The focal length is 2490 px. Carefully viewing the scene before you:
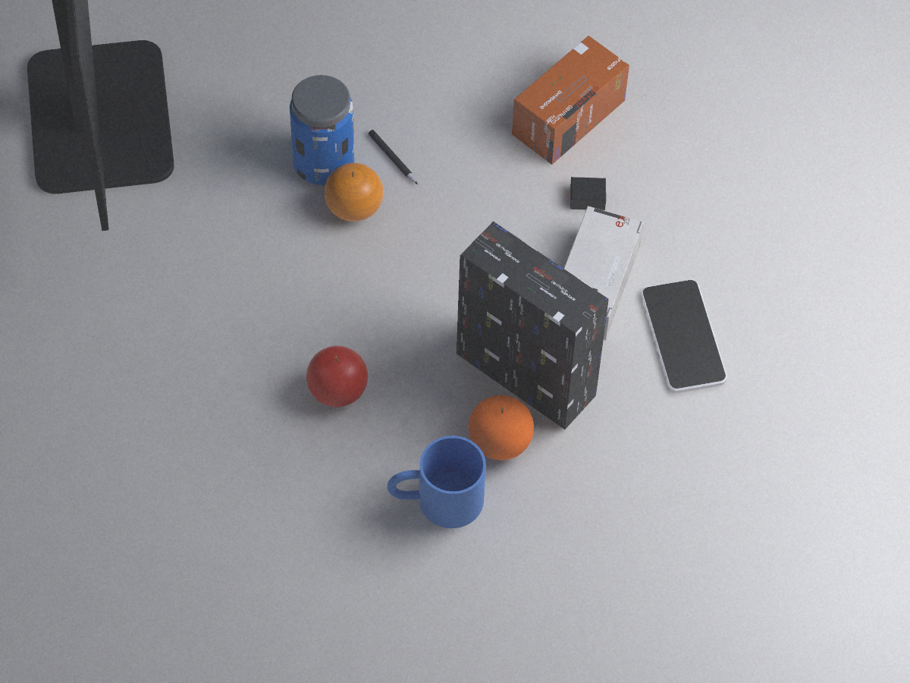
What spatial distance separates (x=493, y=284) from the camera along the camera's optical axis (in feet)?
9.04

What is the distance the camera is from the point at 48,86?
3.12 metres

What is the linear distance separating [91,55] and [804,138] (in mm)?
887

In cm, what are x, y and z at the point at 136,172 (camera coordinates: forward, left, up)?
(305.7, 39.1, 20.7)

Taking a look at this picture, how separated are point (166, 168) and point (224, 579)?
0.56 meters

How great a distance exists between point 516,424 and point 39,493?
0.55m

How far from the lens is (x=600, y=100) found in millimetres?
3078

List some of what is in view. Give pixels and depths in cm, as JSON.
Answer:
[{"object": "box", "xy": [530, 325], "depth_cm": 276.5}]

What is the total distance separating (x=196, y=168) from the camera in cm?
307.4

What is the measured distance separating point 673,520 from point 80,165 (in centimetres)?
85.4

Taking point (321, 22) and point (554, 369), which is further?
point (321, 22)

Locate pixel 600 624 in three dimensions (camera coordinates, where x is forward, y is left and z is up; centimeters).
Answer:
(275.9, -16.1, -31.3)

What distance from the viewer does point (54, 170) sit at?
305.6cm

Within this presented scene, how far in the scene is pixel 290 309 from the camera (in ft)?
9.74

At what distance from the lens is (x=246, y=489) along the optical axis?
111.78 inches

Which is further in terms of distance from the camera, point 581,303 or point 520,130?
point 520,130

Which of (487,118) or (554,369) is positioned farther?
(487,118)

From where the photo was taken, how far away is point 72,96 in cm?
302.4
